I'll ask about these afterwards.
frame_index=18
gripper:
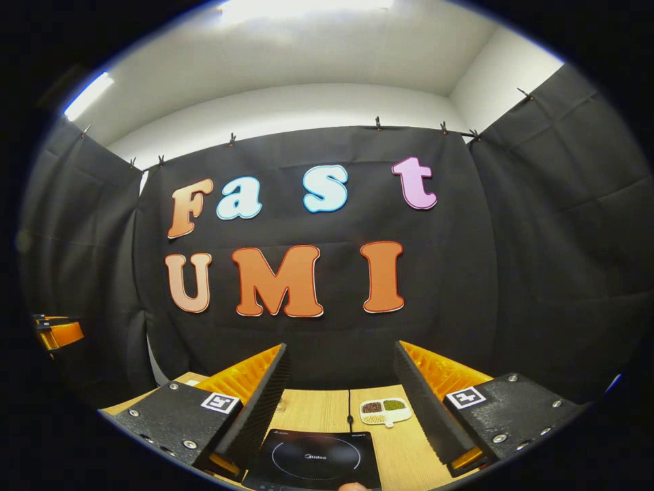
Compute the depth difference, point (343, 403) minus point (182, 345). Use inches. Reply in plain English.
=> Estimated -8.2 inches.
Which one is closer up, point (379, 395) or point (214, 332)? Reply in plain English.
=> Point (379, 395) is closer.
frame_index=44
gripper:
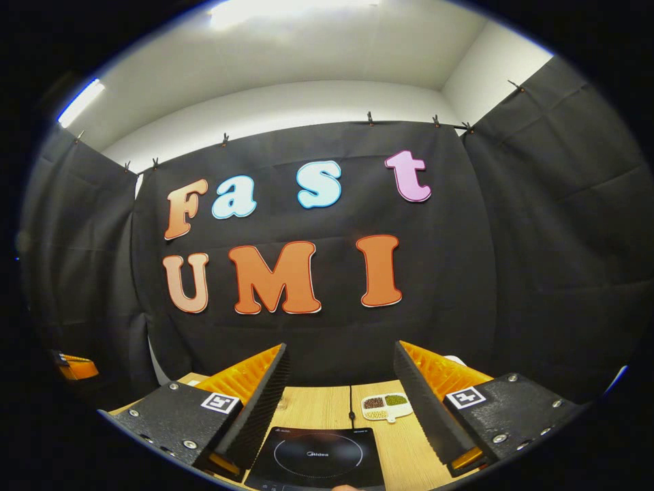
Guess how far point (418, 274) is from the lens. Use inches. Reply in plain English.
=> I'd estimate 30.9 inches.
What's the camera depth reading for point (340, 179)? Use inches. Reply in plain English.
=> About 34.5 inches from the camera.
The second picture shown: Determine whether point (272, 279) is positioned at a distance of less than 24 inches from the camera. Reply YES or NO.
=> NO.
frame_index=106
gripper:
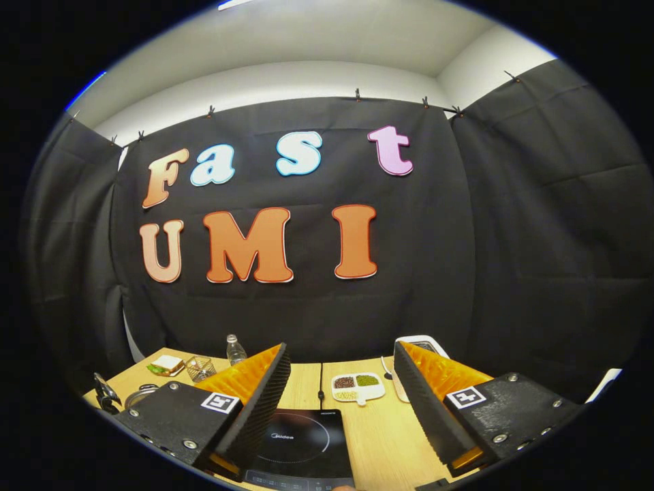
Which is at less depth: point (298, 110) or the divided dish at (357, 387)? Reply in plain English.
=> That's the divided dish at (357, 387).
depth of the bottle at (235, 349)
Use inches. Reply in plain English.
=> The bottle at (235, 349) sits about 21.1 inches away.
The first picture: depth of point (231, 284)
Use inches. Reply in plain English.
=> 32.6 inches.
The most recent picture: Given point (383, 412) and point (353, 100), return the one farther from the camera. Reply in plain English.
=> Point (353, 100) is more distant.
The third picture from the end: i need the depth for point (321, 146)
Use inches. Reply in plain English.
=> About 36.9 inches from the camera.
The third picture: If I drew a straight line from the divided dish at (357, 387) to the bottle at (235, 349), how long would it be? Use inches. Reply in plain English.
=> Estimated: 14.9 inches.
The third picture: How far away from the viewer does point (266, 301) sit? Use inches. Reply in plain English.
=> 30.9 inches.
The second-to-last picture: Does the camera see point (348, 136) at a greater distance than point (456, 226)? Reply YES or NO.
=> YES.
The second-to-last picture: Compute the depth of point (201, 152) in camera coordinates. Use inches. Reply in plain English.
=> That's 37.3 inches.
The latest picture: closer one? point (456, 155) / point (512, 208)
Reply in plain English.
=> Going with point (512, 208).
